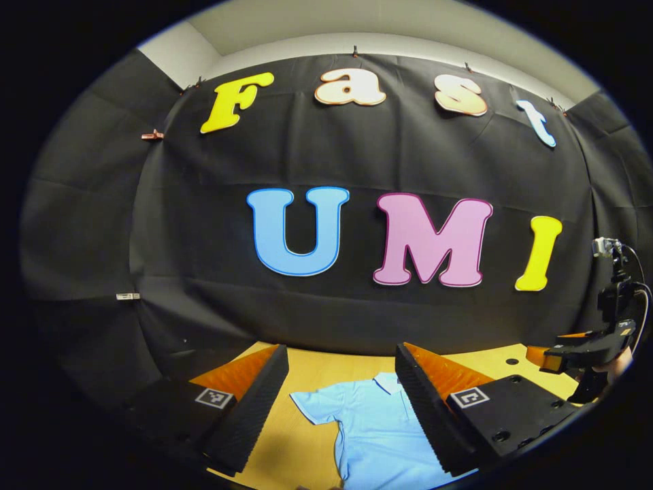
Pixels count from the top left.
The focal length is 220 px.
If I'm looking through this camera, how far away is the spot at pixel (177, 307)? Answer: ~63 centimetres.
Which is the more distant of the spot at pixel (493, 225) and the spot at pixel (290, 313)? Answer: The spot at pixel (290, 313).
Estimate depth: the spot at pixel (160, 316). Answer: ~58 centimetres.
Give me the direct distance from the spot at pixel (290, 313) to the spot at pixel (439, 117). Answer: ~91 centimetres.
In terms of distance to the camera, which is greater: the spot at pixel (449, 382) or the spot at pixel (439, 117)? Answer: The spot at pixel (439, 117).
